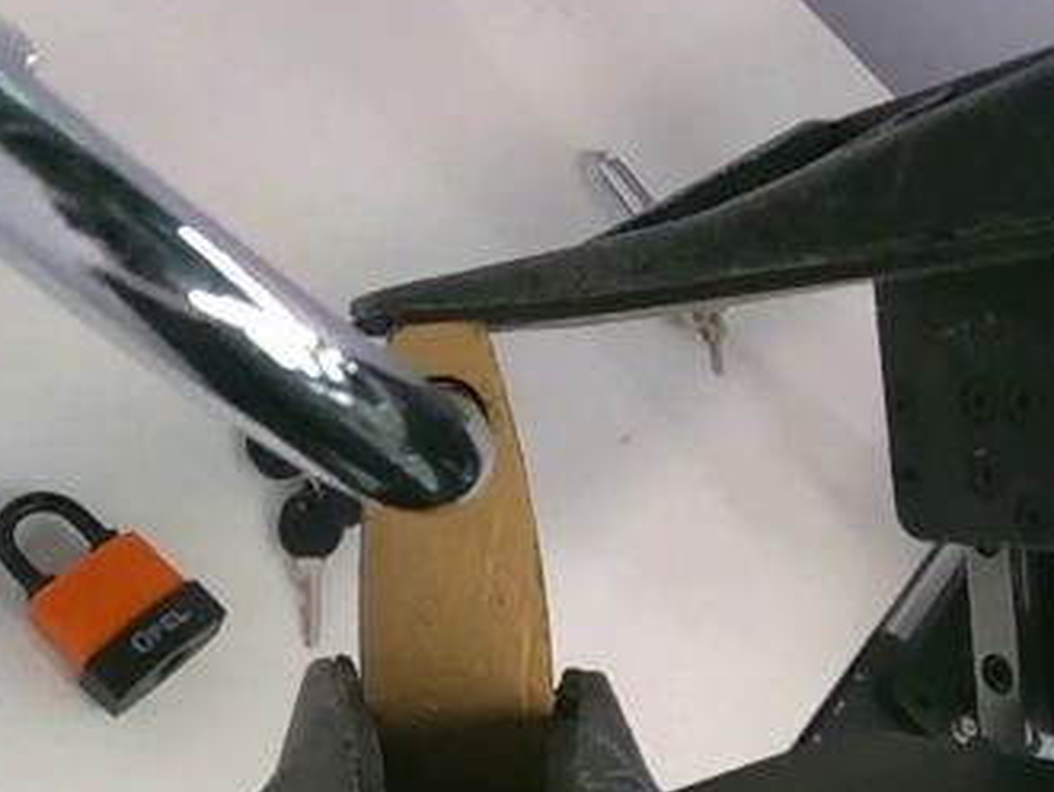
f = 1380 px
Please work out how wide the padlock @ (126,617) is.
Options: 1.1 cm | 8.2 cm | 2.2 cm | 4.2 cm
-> 4.2 cm
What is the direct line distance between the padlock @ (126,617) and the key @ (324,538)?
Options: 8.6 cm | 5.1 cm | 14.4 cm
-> 8.6 cm
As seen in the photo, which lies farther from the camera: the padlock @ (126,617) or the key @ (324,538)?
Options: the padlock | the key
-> the key
